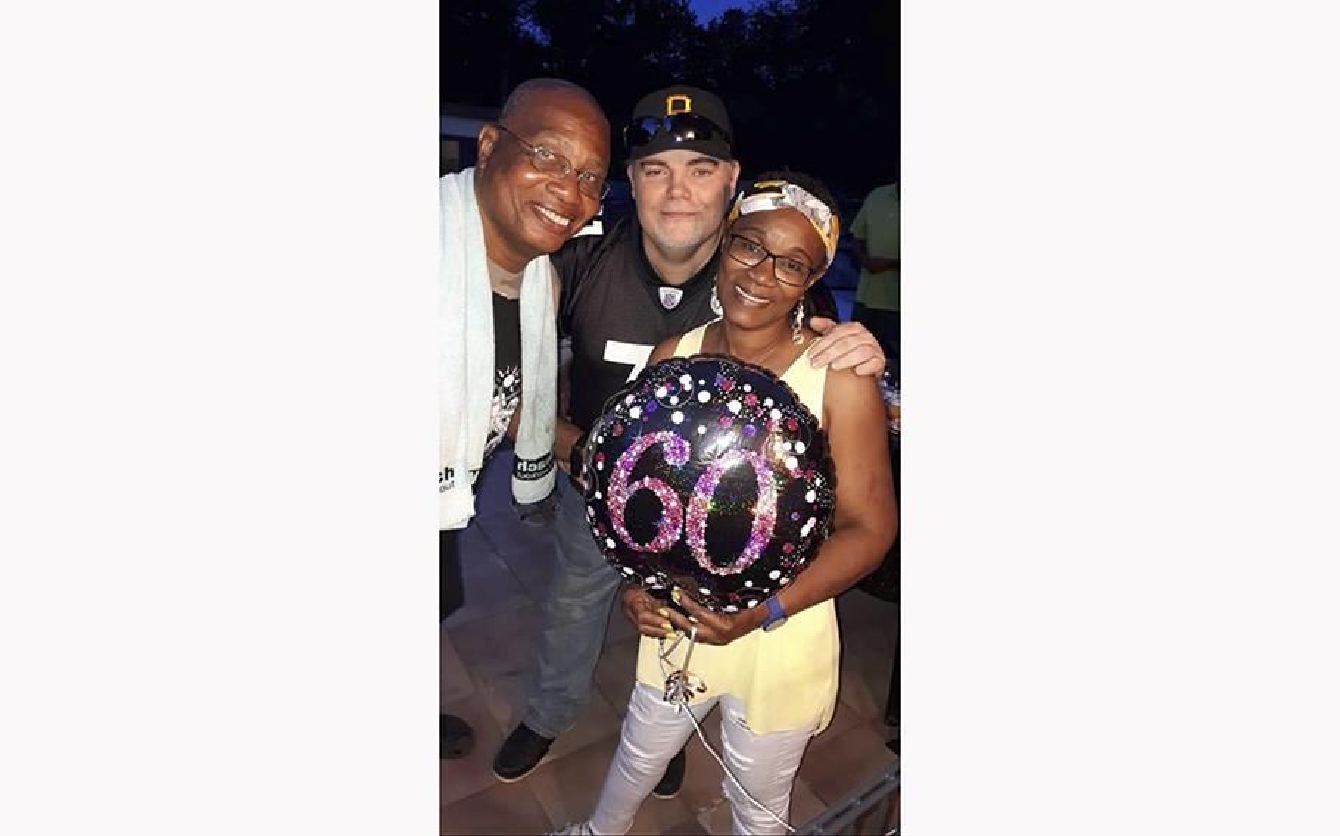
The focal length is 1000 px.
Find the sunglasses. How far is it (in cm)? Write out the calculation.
Pixel: (672, 130)
Endpoints: (623, 130), (725, 130)
Size in the image = 725 - 623 = 102 px
Real size ≈ 17.3 cm
Distance from the camera = focal length * real size / size in the image = 1000 * 17.3 / 102 = 169.6 cm
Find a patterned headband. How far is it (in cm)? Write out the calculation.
Pixel: (795, 202)
Endpoints: (742, 192), (837, 230)
Size in the image = sqrt((837 - 742)^2 + (230 - 192)^2) = 102 px
Real size ≈ 17.2 cm
Distance from the camera = focal length * real size / size in the image = 1000 * 17.2 / 102 = 168.6 cm
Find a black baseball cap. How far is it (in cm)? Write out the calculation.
Pixel: (679, 124)
Endpoints: (625, 127), (729, 122)
Size in the image = sqrt((729 - 625)^2 + (127 - 122)^2) = 104 px
Real size ≈ 17.8 cm
Distance from the camera = focal length * real size / size in the image = 1000 * 17.8 / 104 = 171.2 cm
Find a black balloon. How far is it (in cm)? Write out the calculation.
Pixel: (709, 483)
Endpoints: (608, 404), (809, 560)
Size in the image = sqrt((809 - 608)^2 + (560 - 404)^2) = 254 px
Real size ≈ 42.2 cm
Distance from the camera = focal length * real size / size in the image = 1000 * 42.2 / 254 = 166.1 cm
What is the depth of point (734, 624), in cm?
180.7
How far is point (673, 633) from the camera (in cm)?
186.3
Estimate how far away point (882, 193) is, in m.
1.75
